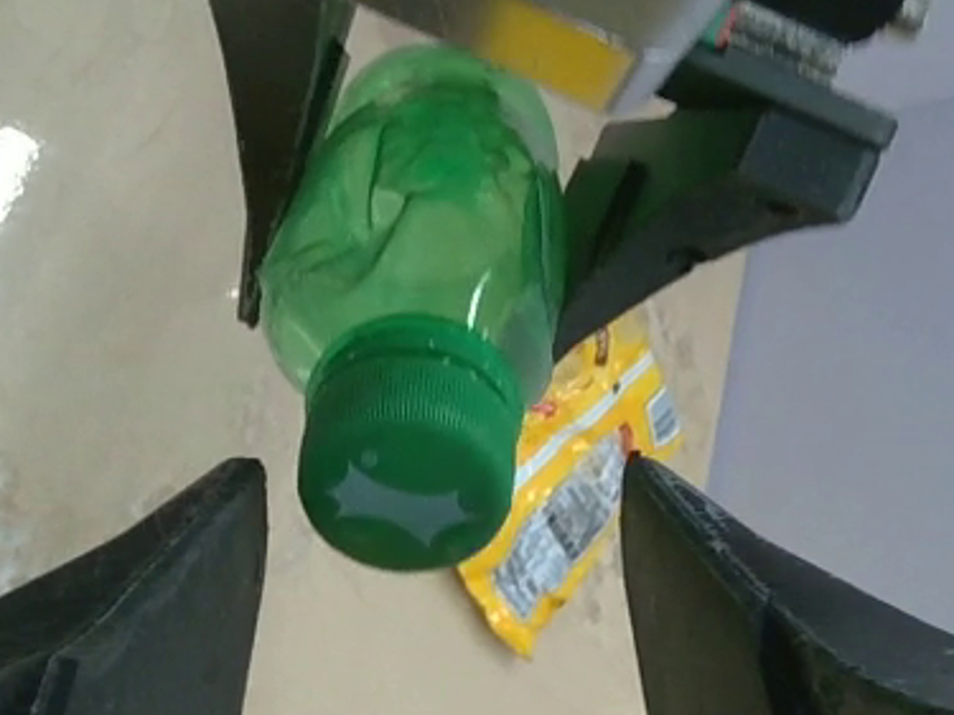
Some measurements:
**Question:** Is it false that the yellow snack packet at [609, 408] is closer to the camera than the green bottle at [415, 265]?
**Answer:** yes

**Question:** Which would a lidar pulse from the camera bounce back from sooner: the yellow snack packet at [609, 408] or the green cap at [415, 408]?
**Answer:** the green cap

**Question:** If you rotated this photo by 180 degrees, would the yellow snack packet at [609, 408] be the lower of the two, compared with the green bottle at [415, 265]?
**Answer:** no

**Question:** If this image loads line by line from the top down, which of the green cap at [415, 408] or the green bottle at [415, 265] appears on screen first?
**Answer:** the green bottle

**Question:** From this camera angle, which side of the yellow snack packet at [609, 408] should you search to find the green bottle at [415, 265]: left or right?
**Answer:** left

